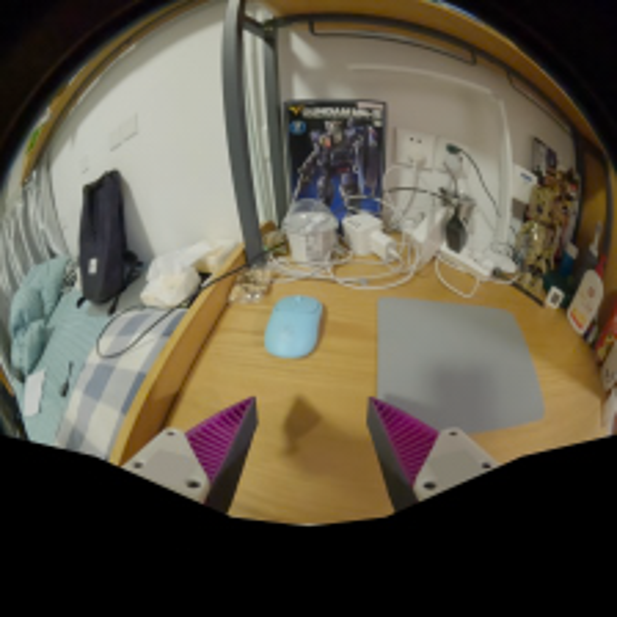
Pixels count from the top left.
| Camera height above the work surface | 0.240m |
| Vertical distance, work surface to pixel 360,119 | 0.263m |
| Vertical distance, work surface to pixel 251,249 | 0.046m |
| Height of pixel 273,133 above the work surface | 0.238m |
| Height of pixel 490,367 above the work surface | 0.000m |
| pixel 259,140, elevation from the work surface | 0.224m |
